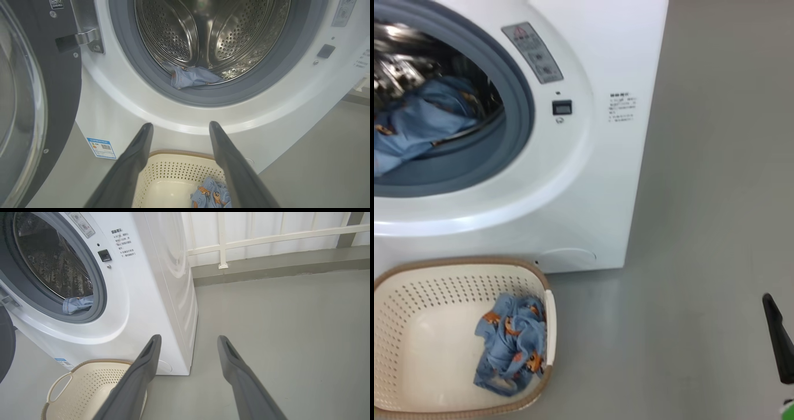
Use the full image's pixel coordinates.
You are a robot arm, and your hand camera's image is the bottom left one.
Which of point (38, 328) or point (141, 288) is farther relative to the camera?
point (38, 328)

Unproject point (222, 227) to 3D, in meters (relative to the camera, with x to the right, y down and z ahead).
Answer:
(0.241, -0.575, 0.907)

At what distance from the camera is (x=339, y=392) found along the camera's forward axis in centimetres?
37.9

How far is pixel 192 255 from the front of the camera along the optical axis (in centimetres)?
112.5

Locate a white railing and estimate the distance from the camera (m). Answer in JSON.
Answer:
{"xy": [260, 239], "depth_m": 0.930}

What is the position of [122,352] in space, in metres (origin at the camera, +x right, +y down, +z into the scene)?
(-0.208, 0.120, 0.473)

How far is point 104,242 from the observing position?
0.269 metres

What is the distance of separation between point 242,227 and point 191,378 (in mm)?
991

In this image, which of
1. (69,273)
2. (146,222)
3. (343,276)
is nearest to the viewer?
(146,222)

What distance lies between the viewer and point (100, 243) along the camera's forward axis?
271mm

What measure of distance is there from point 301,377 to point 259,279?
0.722 metres

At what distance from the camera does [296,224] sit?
860mm

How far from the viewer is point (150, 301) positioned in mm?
321

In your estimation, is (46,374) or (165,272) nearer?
(165,272)

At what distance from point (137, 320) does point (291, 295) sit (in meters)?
0.820

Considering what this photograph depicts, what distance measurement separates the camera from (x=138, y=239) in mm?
245

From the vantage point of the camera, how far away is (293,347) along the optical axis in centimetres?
52.6

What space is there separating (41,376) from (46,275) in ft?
1.860
